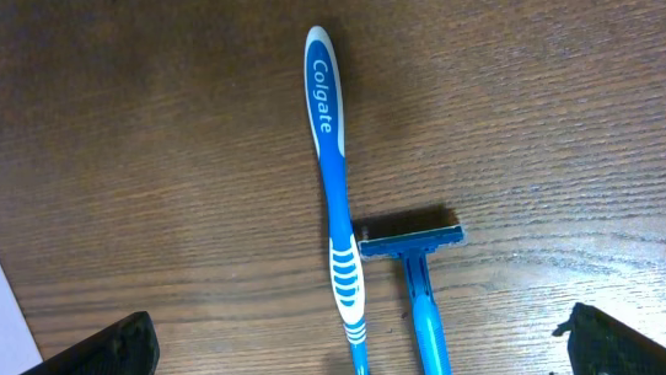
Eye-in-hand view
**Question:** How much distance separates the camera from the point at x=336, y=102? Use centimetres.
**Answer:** 14.7 cm.

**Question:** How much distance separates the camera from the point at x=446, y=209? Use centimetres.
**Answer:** 15.9 cm.

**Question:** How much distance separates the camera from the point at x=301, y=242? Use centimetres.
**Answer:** 17.4 cm.

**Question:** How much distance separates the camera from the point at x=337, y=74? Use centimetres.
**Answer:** 14.8 cm.

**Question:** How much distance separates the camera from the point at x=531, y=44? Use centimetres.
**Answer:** 13.9 cm.

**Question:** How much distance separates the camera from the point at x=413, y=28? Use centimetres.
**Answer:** 14.5 cm.

